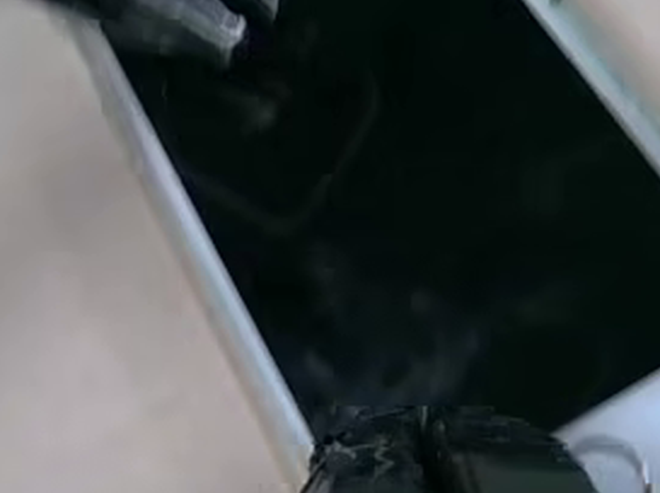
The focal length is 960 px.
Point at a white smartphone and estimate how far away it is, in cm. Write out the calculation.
Location: (424, 204)
Endpoints: (248, 383), (620, 74)
Span in pixels = sqrt((620 - 248)^2 + (383 - 74)^2) = 484 px
Physical span: about 5.6 cm
Depth = focal length * physical span / span in pixels = 960 * 5.6 / 484 = 11.1 cm
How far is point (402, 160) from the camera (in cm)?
11.3
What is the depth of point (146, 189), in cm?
12.3
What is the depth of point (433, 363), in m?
0.106
